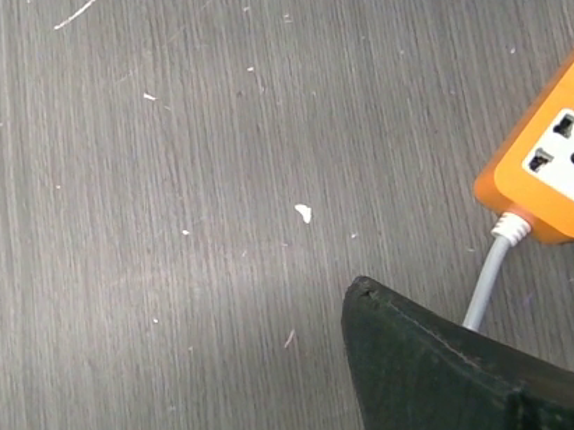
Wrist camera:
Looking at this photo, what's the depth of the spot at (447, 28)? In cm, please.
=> About 32.9 cm.
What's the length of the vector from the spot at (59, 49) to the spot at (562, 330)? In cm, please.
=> About 30.0 cm.
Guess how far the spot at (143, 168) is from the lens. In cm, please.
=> About 32.4 cm.
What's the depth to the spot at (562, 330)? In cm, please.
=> About 31.1 cm.
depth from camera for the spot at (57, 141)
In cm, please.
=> About 32.7 cm.
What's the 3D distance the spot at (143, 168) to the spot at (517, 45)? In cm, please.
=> About 20.1 cm.
